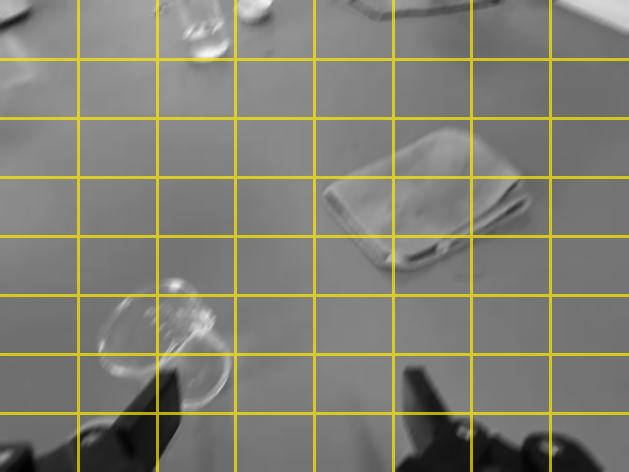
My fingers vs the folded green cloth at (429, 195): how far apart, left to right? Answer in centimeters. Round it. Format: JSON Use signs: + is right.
{"right_cm": 11}
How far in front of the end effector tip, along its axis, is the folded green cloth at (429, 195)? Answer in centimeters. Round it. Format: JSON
{"value_cm": 18}
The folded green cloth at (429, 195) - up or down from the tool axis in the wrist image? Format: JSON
{"value": "up"}
